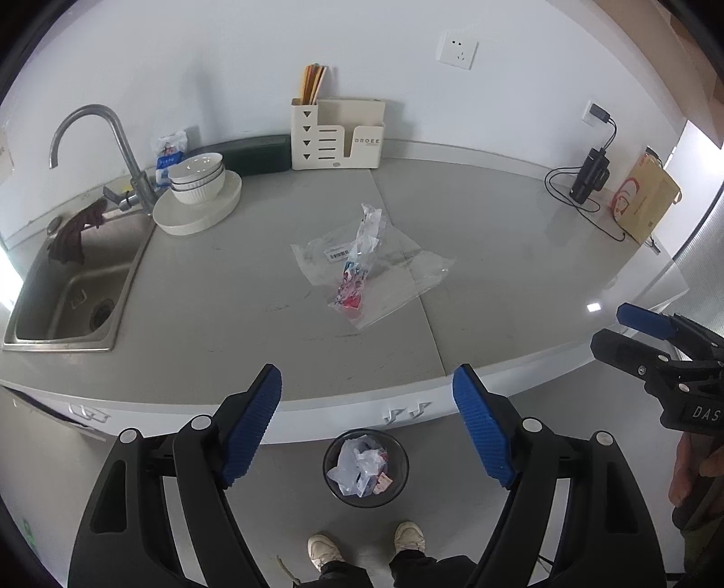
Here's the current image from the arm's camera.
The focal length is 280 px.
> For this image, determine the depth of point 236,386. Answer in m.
0.298
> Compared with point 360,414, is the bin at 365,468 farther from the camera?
Yes
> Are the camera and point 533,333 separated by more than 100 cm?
No
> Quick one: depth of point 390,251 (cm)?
45.6
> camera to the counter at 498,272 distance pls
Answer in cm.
46.1
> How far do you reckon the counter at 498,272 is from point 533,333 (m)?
0.130
